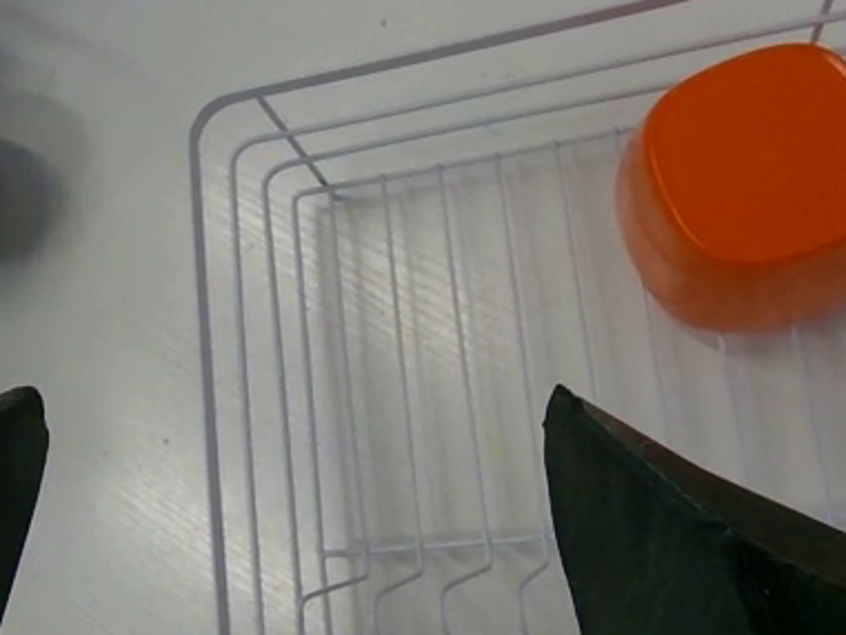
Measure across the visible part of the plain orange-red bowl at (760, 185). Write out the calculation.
True size ≈ 11.3 cm
Edge pixels: (718, 65), (802, 318)
Size in the image = sqrt((802 - 718)^2 + (318 - 65)^2) = 267 px
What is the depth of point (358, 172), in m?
0.493
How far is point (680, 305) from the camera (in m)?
0.390
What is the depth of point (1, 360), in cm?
54.8
